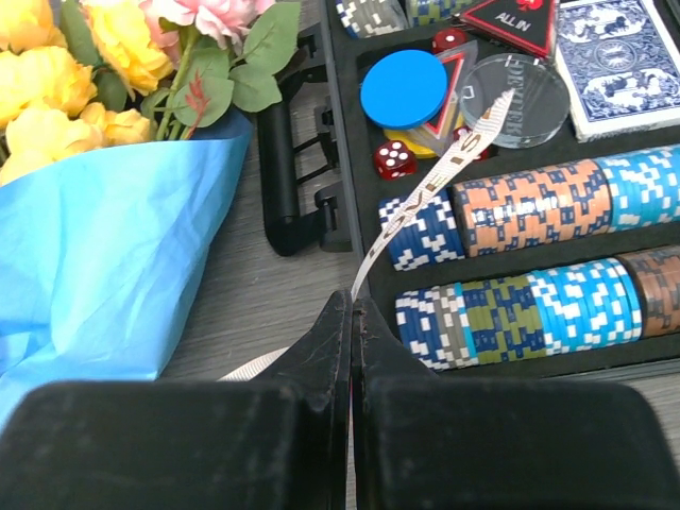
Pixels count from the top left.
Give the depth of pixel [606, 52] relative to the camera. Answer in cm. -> 24.5 centimetres
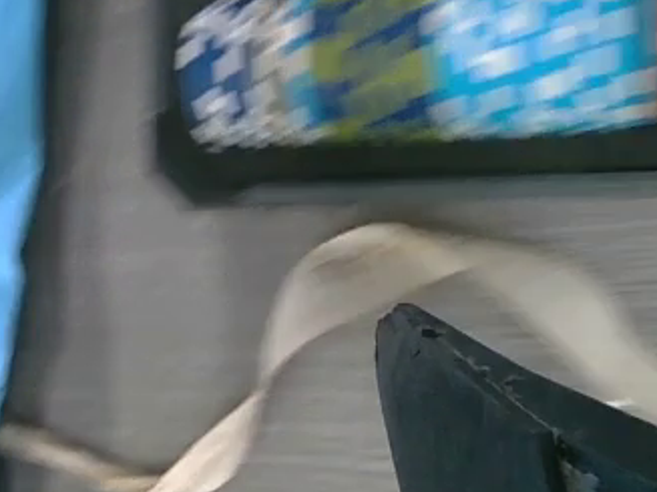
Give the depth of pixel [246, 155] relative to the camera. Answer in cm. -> 23.1 centimetres
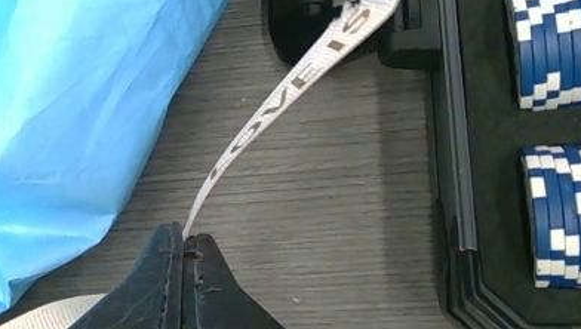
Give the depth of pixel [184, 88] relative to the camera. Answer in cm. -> 26.6 centimetres
